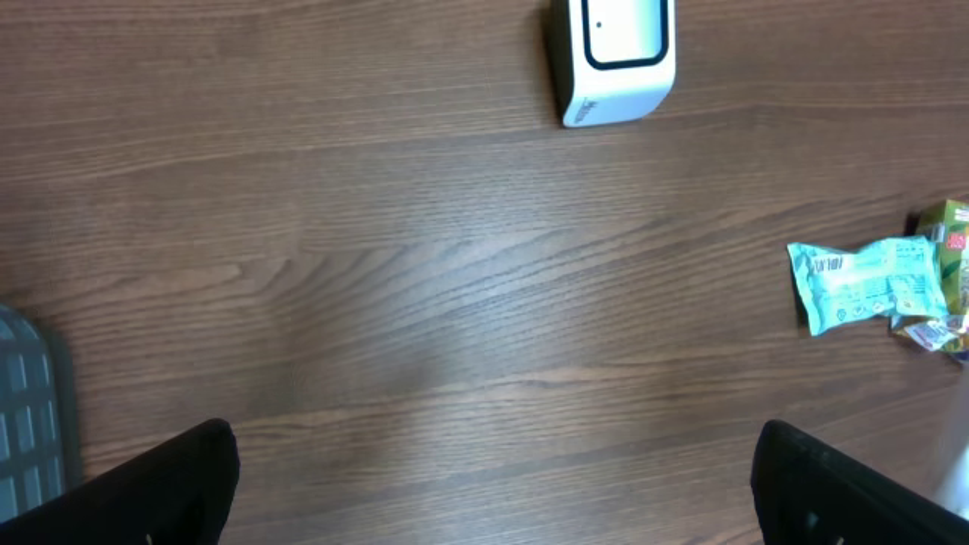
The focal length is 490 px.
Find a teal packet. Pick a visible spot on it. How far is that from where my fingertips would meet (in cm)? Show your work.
Where the fingertips would meet: at (482, 448), depth ≈ 9.5 cm
Teal packet: at (875, 280), depth ≈ 46.6 cm
Ahead = object depth − fingertip depth = 46.6 − 9.5 = 37.1 cm
Right of the fingertips ≈ 37.3 cm
Down from the fingertips ≈ -2.7 cm
Total distance = √(ahead² + right² + down²) = √(37.1² + 37.3² + (-2.7)²) = 52.7 cm
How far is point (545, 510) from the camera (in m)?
0.410
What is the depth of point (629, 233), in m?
0.443
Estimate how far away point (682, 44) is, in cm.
46.9
